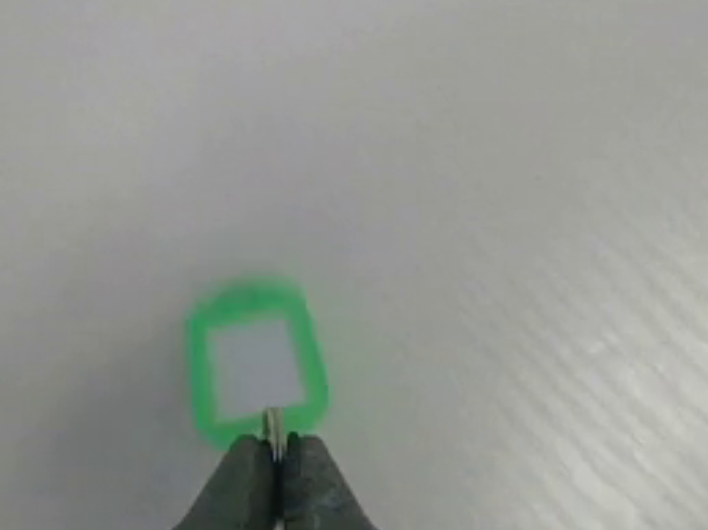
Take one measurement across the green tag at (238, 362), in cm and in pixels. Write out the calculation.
Real size: about 2.4 cm
Endpoints: (188, 371), (317, 349)
Size in the image = sqrt((317 - 188)^2 + (371 - 349)^2) = 131 px
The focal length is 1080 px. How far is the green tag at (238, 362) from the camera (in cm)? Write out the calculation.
Depth = focal length * real size / size in the image = 1080 * 2.4 / 131 = 19.8 cm
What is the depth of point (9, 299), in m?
0.204
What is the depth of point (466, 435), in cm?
19.0
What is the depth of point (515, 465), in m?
0.189
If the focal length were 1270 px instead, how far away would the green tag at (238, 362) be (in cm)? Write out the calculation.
Depth = focal length * real size / size in the image = 1270 * 2.4 / 131 = 23.3 cm
